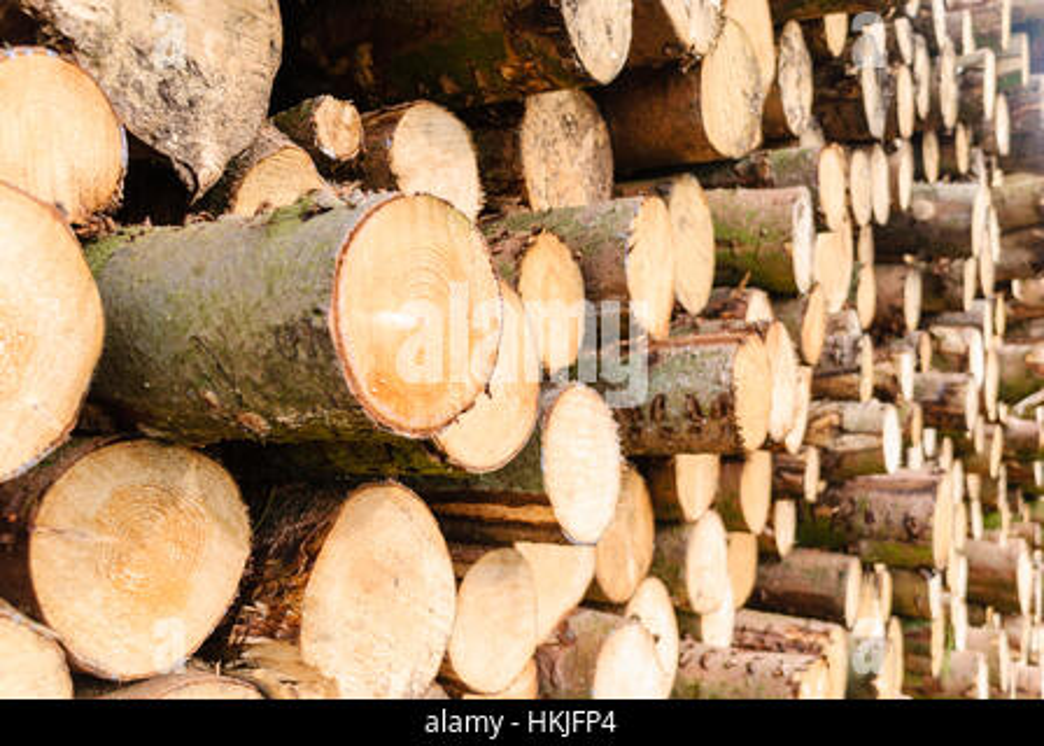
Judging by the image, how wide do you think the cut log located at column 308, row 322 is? Looks like 280 mm.
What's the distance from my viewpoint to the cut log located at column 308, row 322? I'd estimate 1609 mm.
